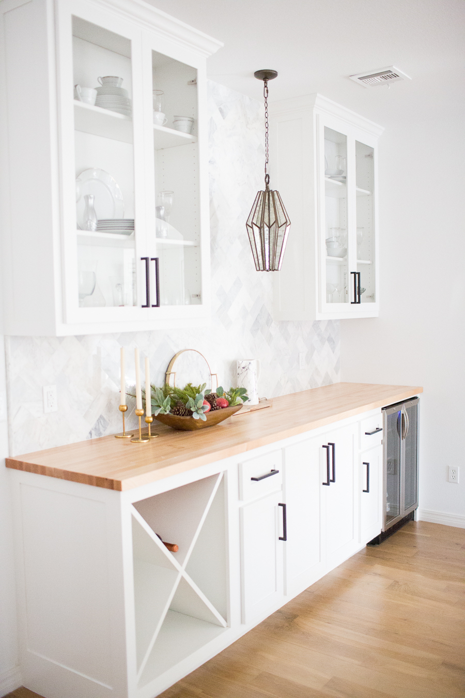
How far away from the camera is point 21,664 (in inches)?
89.4

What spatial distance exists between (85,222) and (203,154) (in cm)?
76

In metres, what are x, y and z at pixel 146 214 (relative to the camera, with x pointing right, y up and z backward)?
(-0.34, 0.52, -2.35)

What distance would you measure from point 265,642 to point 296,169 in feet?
8.25

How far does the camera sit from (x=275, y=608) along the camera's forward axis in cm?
263

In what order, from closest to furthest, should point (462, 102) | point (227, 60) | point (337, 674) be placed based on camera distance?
point (337, 674) → point (227, 60) → point (462, 102)

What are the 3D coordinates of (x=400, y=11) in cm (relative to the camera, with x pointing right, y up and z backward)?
(67, 135, -241)

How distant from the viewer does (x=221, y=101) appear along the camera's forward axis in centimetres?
323

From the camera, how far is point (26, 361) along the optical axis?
7.50 ft

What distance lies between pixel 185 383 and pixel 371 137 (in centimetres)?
218

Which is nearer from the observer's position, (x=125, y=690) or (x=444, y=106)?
(x=125, y=690)

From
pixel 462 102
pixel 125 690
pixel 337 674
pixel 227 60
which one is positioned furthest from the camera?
pixel 462 102

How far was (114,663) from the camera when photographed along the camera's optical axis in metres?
1.95

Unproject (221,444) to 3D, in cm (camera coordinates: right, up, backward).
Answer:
(-4, -38, -237)

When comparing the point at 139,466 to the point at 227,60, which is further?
the point at 227,60

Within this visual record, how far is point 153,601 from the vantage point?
2188mm

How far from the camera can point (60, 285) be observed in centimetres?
203

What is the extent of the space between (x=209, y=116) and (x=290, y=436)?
1.73 m

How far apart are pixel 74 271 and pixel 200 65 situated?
46.7 inches

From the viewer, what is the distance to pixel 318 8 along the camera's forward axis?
2.35 meters

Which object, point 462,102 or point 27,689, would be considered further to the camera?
point 462,102

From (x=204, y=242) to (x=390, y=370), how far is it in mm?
2067

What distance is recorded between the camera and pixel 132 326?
2.29 metres
